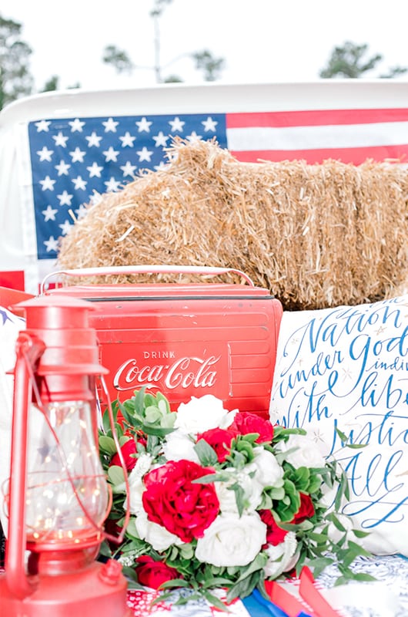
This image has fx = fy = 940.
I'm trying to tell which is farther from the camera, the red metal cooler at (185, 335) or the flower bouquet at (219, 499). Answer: red metal cooler
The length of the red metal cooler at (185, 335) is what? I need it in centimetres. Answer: 42.3
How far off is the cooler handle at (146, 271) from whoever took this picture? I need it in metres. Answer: 1.770
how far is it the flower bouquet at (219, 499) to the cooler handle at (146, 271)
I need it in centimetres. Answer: 60.0
